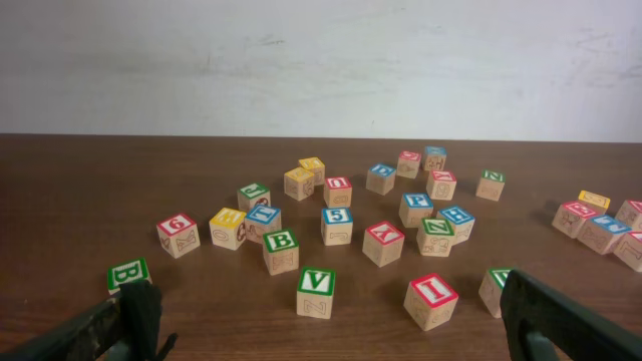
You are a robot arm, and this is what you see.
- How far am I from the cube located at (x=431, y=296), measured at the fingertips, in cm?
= 20.8
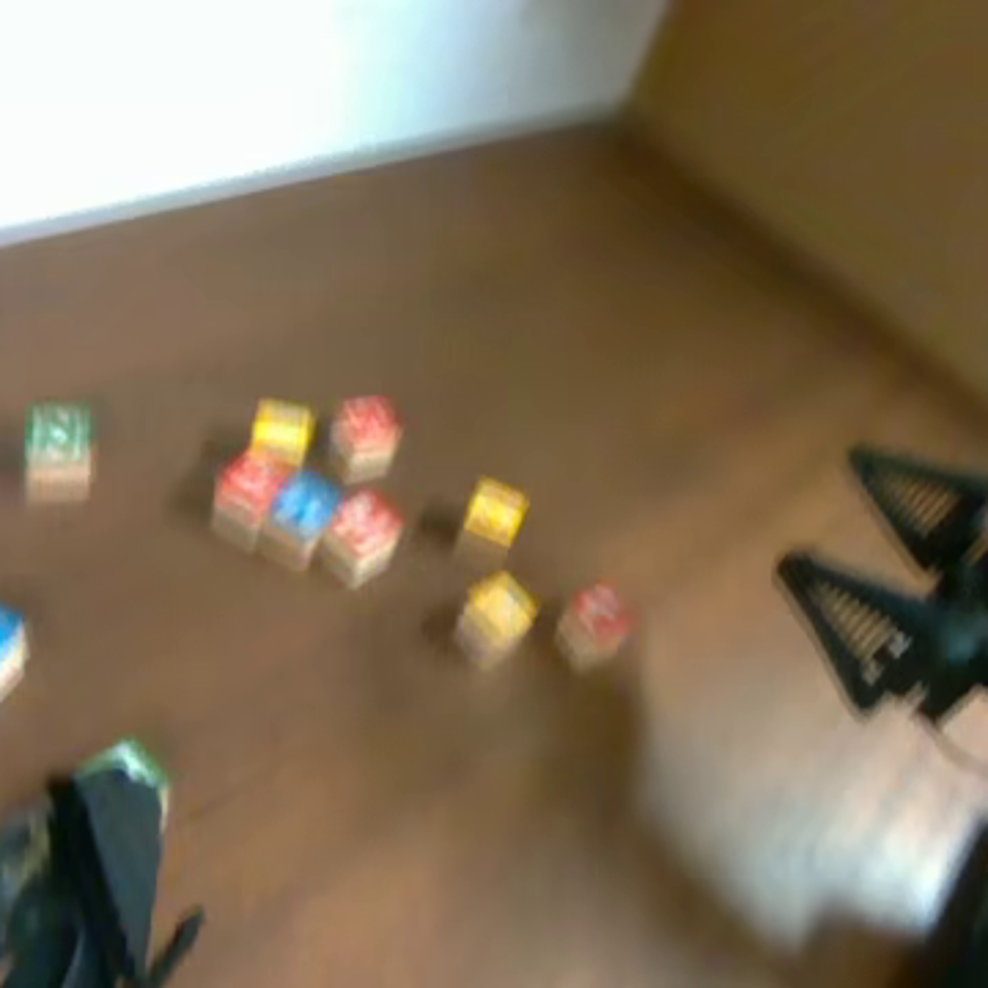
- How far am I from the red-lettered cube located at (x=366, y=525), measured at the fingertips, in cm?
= 44.8
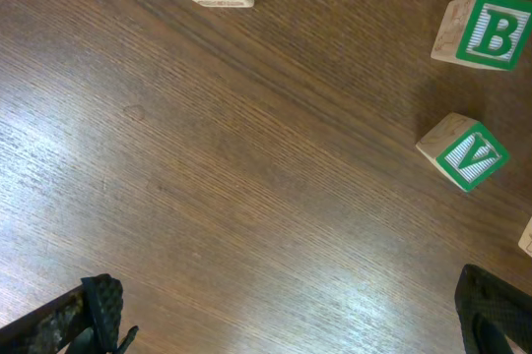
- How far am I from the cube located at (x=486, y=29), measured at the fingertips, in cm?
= 15.4
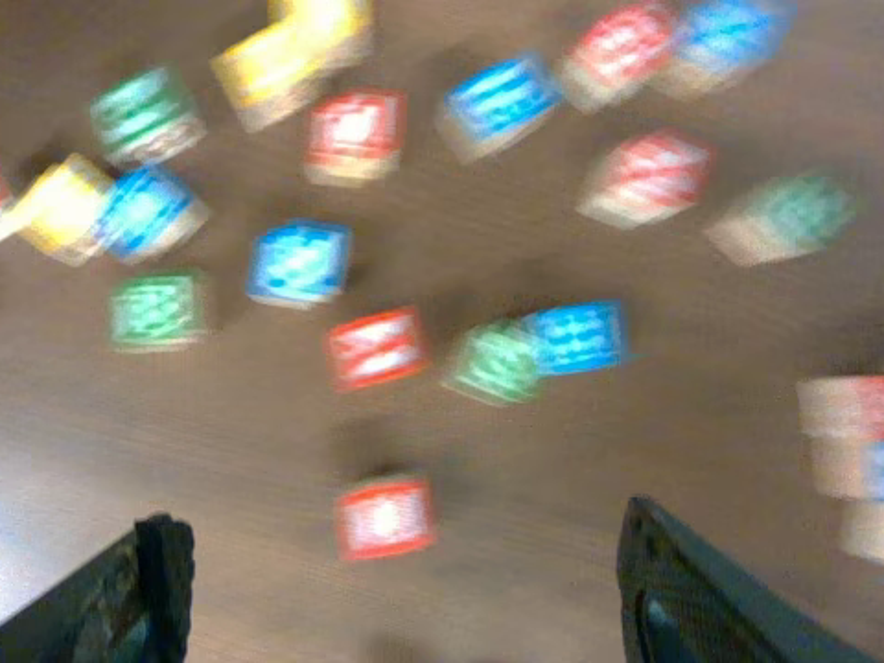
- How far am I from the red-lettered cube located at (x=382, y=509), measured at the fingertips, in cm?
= 19.1
